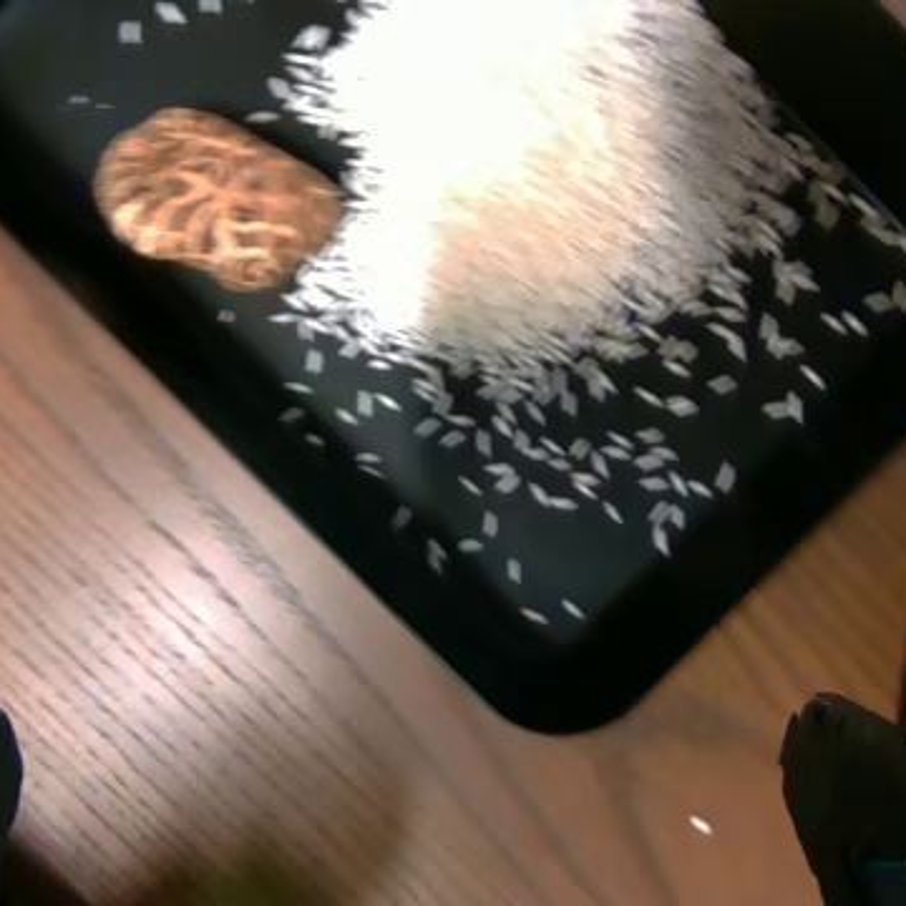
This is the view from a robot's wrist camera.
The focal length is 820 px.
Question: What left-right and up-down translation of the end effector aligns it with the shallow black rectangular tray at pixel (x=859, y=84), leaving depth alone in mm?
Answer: It needs 119 mm right and 66 mm up.

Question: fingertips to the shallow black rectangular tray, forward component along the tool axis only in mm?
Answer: Around 161 mm forward.

